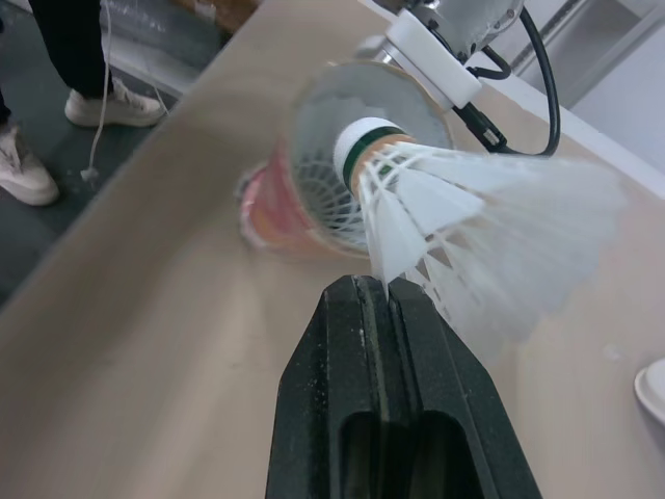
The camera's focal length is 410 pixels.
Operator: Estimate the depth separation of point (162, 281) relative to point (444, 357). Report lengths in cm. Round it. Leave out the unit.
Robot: 16
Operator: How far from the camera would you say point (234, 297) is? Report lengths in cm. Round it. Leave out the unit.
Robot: 24
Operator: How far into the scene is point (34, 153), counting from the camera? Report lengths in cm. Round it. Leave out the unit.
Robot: 104
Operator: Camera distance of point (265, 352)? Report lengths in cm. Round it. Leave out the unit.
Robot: 23
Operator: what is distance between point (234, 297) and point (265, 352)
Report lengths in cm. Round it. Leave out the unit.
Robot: 4
